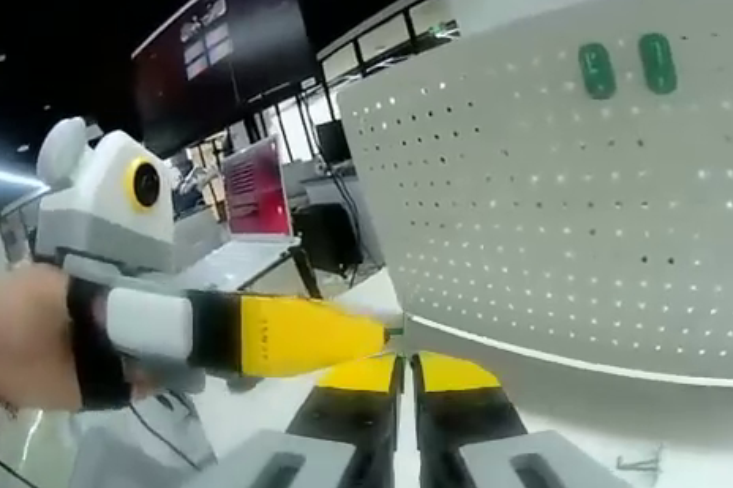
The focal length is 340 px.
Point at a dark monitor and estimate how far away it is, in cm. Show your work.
Location: (330, 136)
Edge pixels: (326, 123), (338, 161)
Size in the image = √((338 - 326)² + (161 - 123)²) = 40 px
Actual size ≈ 35.7 cm
Depth = focal length × actual size / size in the image = 340 × 35.7 / 40 = 303.5 cm
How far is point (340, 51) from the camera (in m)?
4.85
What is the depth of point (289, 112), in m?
5.45
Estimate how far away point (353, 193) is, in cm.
270.1
